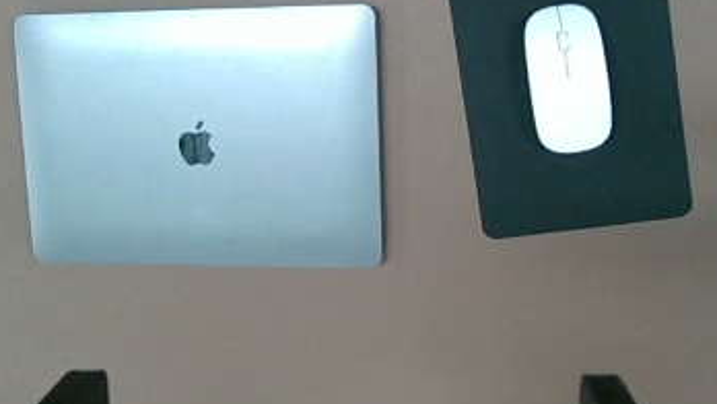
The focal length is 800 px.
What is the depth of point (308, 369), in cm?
67.6
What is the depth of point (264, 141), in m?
0.648
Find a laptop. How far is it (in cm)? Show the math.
Pixel: (202, 137)
Endpoints: (24, 145), (378, 135)
Size in the image = √((378 - 24)² + (145 - 135)²) = 354 px
True size ≈ 30.4 cm
Depth = focal length · true size / size in the image = 800 · 30.4 / 354 = 68.7 cm
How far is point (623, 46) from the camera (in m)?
0.615
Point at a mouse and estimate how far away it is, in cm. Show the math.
Pixel: (563, 38)
Endpoints: (560, 4), (577, 151)
Size in the image = √((577 - 560)² + (151 - 4)²) = 148 px
True size ≈ 11.2 cm
Depth = focal length · true size / size in the image = 800 · 11.2 / 148 = 60.5 cm
